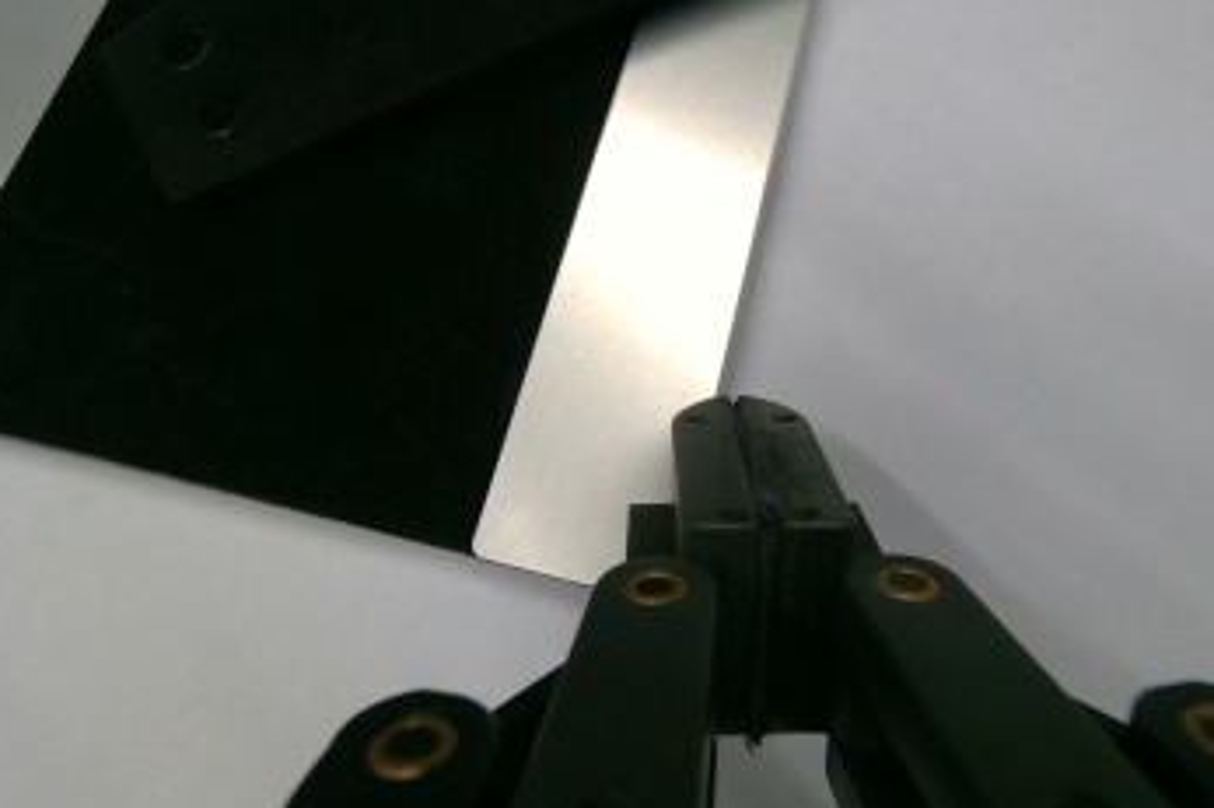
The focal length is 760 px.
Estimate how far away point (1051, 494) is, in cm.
11.5
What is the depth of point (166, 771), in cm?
10.9
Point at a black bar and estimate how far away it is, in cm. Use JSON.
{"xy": [362, 54], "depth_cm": 13.7}
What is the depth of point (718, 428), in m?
0.093
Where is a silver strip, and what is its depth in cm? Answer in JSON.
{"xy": [662, 285], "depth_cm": 12.8}
